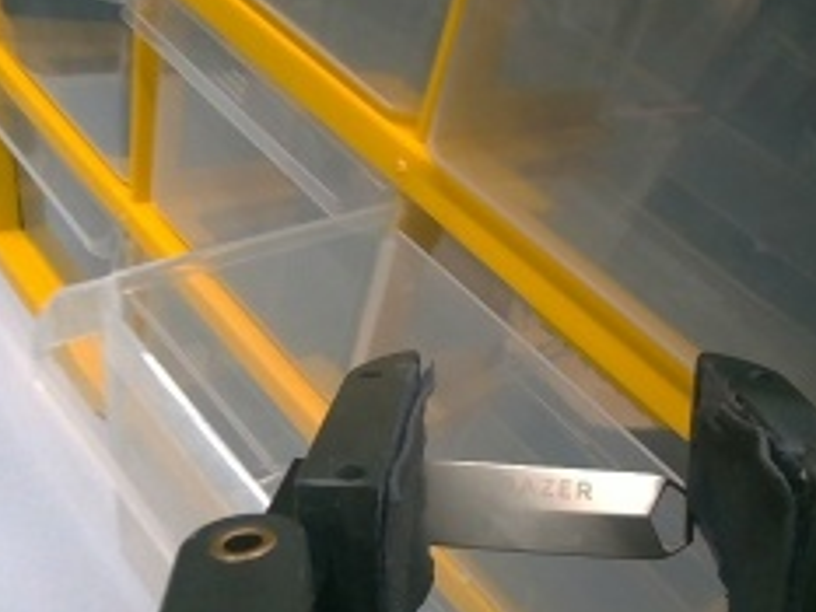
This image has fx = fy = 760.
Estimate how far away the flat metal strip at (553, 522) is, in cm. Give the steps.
Actual size ~ 1.1 cm
Edges: (552, 554), (557, 467)
Size in pixels = sqrt((557 - 552)**2 + (554 - 467)**2) = 87 px
Depth = focal length * actual size / size in pixels = 760 * 1.1 / 87 = 9.6 cm
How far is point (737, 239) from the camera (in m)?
0.123
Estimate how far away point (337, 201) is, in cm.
18.0
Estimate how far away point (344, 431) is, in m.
0.082
